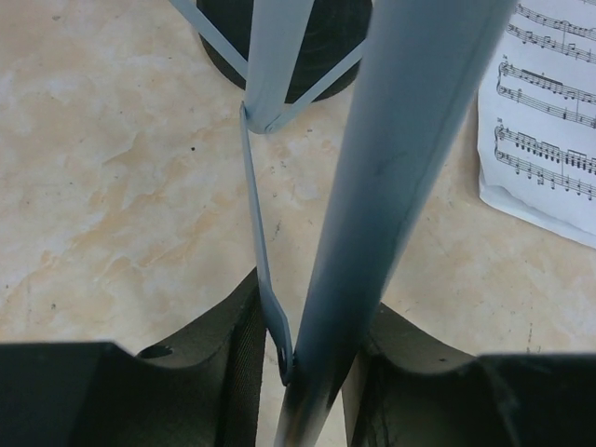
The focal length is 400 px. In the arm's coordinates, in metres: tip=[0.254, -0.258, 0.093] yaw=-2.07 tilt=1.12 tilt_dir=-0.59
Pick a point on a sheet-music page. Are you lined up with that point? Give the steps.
Sheet-music page: pixel (584, 90)
Where the gripper would land if it went straight down: (275, 291)
Offset right in the picture ≈ 0.225 m
Offset up in the picture ≈ 0.148 m
Picture right, in the arm's axes = (cos(yaw), sin(yaw)) = (cos(-2.07), sin(-2.07)) = (-0.479, -0.878)
Picture up, in the arm's axes = (-sin(yaw), cos(yaw)) = (0.878, -0.479)
Move = offset right × picture right + offset up × picture up = 0.225 × (-0.479, -0.878) + 0.148 × (0.878, -0.479) = (0.022, -0.268) m
Goal = tip + move = (0.254, -0.258) + (0.022, -0.268) = (0.276, -0.526) m
Length of the move = √(0.022² + (-0.268)²) = 0.269 m
Lined up (within 0.02 m)? 0.269 ≥ 0.02, so no
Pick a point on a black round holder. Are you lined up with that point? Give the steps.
Black round holder: pixel (337, 25)
Where the gripper would land if it went straight down: (275, 291)
Offset right in the picture ≈ 0.032 m
Offset up in the picture ≈ 0.156 m
Picture right, in the arm's axes = (cos(yaw), sin(yaw)) = (cos(-2.07), sin(-2.07)) = (-0.479, -0.878)
Picture up, in the arm's axes = (-sin(yaw), cos(yaw)) = (0.878, -0.479)
Move = offset right × picture right + offset up × picture up = 0.032 × (-0.479, -0.878) + 0.156 × (0.878, -0.479) = (0.122, -0.103) m
Goal = tip + move = (0.254, -0.258) + (0.122, -0.103) = (0.376, -0.361) m
Length of the move = √(0.122² + (-0.103)²) = 0.160 m
Lined up (within 0.02 m)? 0.160 ≥ 0.02, so no
